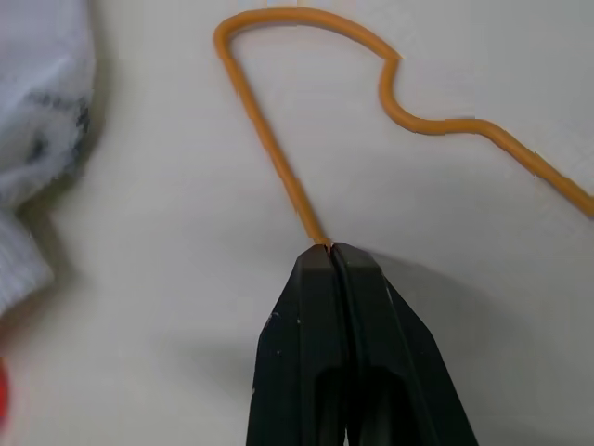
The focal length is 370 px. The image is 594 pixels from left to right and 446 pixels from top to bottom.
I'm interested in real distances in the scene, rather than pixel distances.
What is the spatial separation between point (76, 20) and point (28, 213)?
62mm

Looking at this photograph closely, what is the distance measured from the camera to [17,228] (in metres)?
0.103

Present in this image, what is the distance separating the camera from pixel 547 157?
0.323ft

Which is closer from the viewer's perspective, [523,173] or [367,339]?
[367,339]

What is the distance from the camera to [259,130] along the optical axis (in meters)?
0.107

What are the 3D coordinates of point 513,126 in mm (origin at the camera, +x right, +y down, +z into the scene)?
(62, -27, 101)

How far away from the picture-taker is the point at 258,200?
0.344 ft

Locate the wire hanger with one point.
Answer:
[279,167]

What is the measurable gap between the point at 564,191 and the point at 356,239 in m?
0.059

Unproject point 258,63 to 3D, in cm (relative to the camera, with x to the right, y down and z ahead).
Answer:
(-1.1, -5.0, 11.2)

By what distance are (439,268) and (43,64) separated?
0.131m

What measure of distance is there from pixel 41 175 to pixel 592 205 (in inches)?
6.10

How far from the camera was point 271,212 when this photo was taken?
10.4cm

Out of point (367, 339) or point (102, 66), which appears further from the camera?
point (102, 66)

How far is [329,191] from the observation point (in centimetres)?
10.3

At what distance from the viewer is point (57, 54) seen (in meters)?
0.110

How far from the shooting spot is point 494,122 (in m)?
0.101
